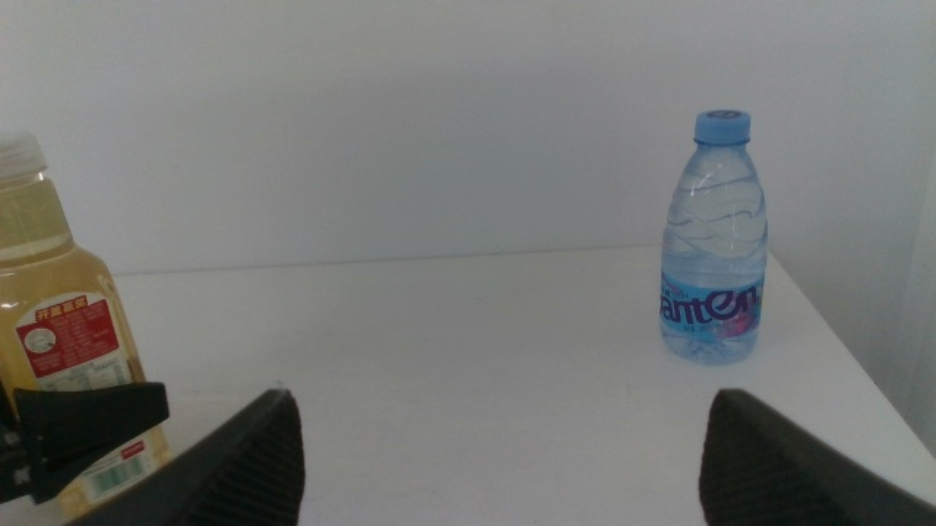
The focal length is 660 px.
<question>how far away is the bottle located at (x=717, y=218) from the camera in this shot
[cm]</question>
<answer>41.3 centimeters</answer>
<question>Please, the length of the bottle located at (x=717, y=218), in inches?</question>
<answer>6.5 inches</answer>
